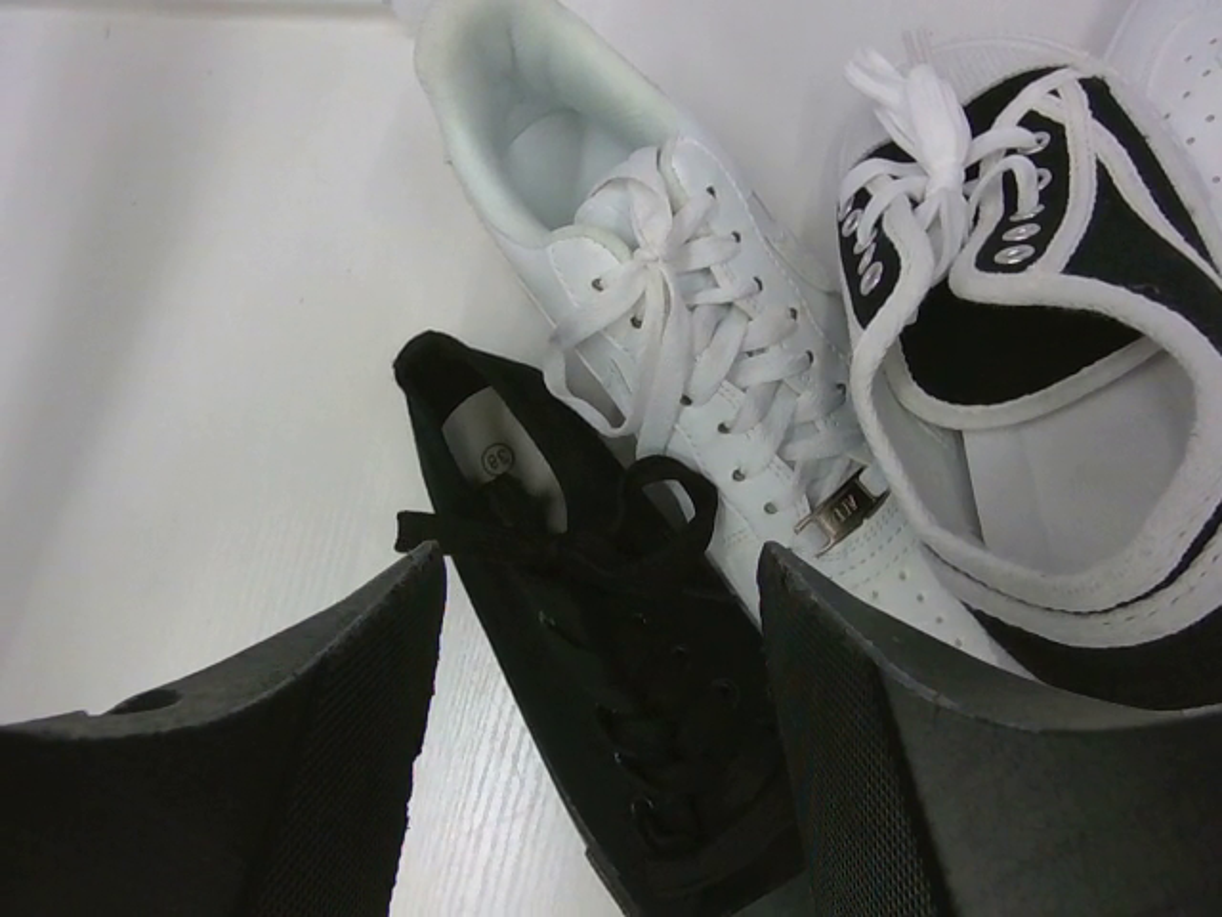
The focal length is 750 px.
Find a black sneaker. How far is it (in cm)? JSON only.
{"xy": [631, 658], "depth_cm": 22.1}
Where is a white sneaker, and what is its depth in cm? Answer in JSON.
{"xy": [669, 281], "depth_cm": 18.8}
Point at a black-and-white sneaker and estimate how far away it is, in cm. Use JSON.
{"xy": [1033, 239], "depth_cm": 18.2}
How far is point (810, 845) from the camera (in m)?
0.111
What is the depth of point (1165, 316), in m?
0.145
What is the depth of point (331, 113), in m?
0.362
